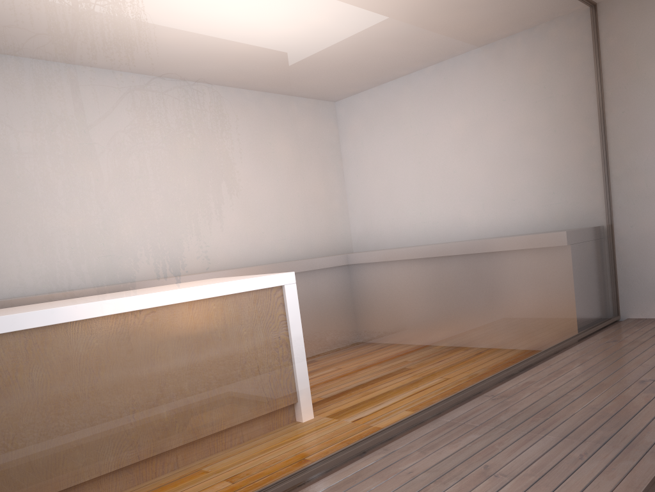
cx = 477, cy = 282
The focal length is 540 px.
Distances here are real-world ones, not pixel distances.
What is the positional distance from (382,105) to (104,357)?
1437 mm

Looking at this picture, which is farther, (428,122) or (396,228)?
(428,122)

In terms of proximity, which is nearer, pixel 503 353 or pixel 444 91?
pixel 444 91

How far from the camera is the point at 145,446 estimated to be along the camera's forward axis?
158cm

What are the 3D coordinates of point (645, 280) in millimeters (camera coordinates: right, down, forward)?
(1298, -17, 4202)

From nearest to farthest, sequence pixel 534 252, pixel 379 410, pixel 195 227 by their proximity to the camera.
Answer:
pixel 195 227
pixel 379 410
pixel 534 252

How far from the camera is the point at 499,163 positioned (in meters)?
3.07

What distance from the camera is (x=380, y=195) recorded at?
2340 millimetres

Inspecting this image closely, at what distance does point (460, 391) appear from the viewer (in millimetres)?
2748

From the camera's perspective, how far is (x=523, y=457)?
1970mm

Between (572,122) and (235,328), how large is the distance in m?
2.77

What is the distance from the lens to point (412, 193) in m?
2.50

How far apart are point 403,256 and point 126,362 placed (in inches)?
45.9

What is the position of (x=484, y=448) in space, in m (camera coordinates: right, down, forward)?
(0.03, 0.64, 2.09)

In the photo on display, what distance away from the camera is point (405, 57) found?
248cm

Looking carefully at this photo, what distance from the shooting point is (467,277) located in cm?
281

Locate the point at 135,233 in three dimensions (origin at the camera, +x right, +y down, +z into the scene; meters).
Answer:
(-1.01, -0.14, 1.57)

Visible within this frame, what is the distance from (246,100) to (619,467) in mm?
1800

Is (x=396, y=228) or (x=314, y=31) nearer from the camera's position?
(x=314, y=31)

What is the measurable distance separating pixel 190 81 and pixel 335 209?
2.16 feet

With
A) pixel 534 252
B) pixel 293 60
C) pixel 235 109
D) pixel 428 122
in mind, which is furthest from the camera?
pixel 534 252

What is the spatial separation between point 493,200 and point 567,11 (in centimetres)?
171

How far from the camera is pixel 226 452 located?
1774 mm
